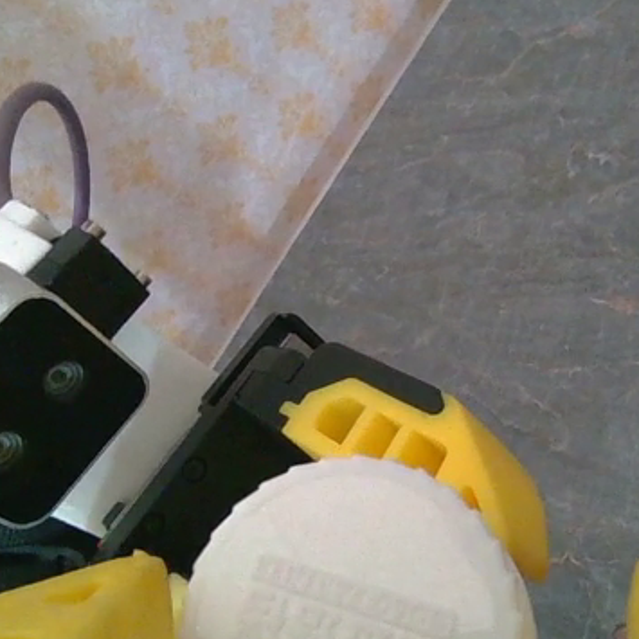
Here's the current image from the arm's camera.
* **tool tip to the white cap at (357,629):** 16 mm
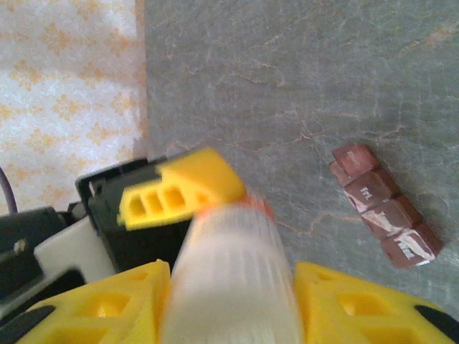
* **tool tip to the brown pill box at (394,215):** 202 mm
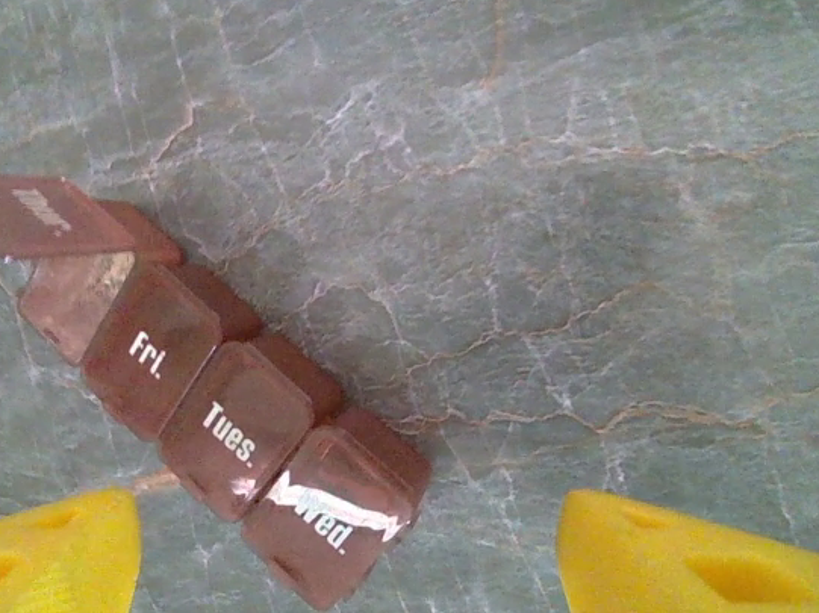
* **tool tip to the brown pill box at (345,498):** 37 mm
